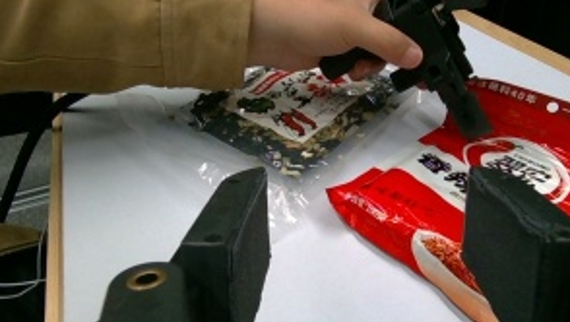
What is the distance between the camera and the red pouch seen at x=539, y=169? (Unit: cm) Use a full sentence.
Seen from the camera, the red pouch seen at x=539, y=169 lies at a depth of 30.7 cm.
Find the distance between pixel x=413, y=41 and the camera. (Unit: cm) Use a full sentence.
The depth of pixel x=413, y=41 is 29.6 cm.
Which is the more faraway one, pixel x=551, y=32 or pixel x=508, y=227? Use a full sentence.
When pixel x=551, y=32 and pixel x=508, y=227 are compared by camera distance, the farther is pixel x=551, y=32.
Tell me how much more distant pixel x=520, y=94 is than pixel x=223, y=272. (Unit: cm) Use a full sentence.
With pixel x=223, y=272 set to zero depth, pixel x=520, y=94 sits at 27.5 cm.
Depth estimate for pixel x=348, y=55, please. (Unit: cm) Use a full sentence.
The range from the camera to pixel x=348, y=55 is 33.7 cm.
Tell me how far into the scene pixel x=475, y=138 sits, measured from the camera. (Unit: cm) Use a full sentence.
Pixel x=475, y=138 sits 34.7 cm from the camera.
